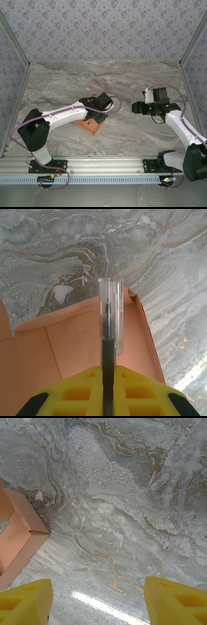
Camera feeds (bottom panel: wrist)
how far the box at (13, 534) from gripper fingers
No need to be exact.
27 centimeters.

